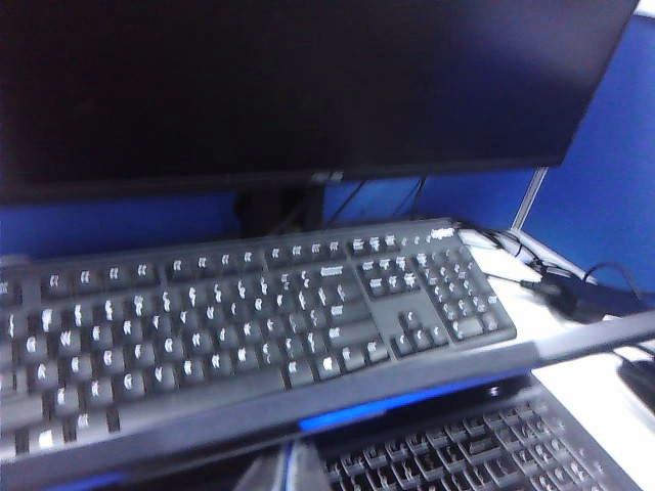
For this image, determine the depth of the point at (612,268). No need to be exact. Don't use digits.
Seven hundred millimetres
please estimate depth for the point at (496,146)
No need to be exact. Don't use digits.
Four hundred fifty-one millimetres
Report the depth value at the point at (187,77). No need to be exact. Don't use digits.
Two hundred seventy-nine millimetres
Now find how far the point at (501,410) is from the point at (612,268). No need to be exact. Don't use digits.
Four hundred fifty-eight millimetres
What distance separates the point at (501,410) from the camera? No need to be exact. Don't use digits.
Three hundred fifty-six millimetres
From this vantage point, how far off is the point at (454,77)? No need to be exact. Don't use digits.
Three hundred seventy-six millimetres
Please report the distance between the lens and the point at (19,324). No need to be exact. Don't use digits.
Three hundred five millimetres
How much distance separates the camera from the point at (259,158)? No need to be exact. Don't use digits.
Three hundred thirty-three millimetres
